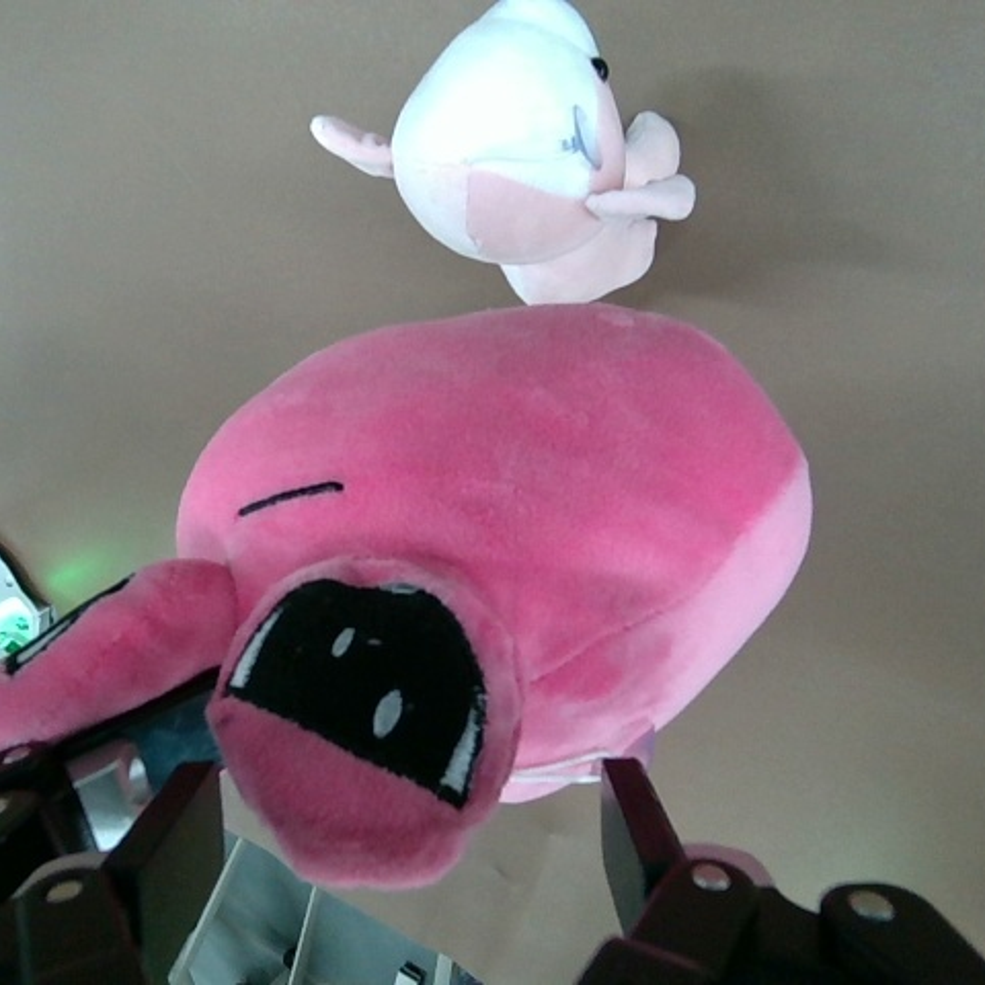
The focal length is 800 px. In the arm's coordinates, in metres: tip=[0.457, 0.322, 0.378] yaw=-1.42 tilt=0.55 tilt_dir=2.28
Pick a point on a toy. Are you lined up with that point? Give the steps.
Toy: pixel (509, 159)
Spot straight below the gripper: (731, 374)
Error right in the image ≈ -0.073 m
Error up in the image ≈ 0.120 m
Image right, in the arm's axes = (cos(yaw), sin(yaw)) = (cos(-1.42), sin(-1.42)) = (0.150, -0.989)
Image up, in the arm's axes = (-sin(yaw), cos(yaw)) = (0.989, 0.150)
Move = error right × image right + error up × image up = -0.073 × (0.150, -0.989) + 0.120 × (0.989, 0.150) = (0.108, 0.090) m
Target = tip + move = (0.457, 0.322) + (0.108, 0.090) = (0.565, 0.412) m
Distance to move = √(0.108² + 0.090²) = 0.141 m
Lined up (within 0.02 m)? 0.141 ≥ 0.02, so no
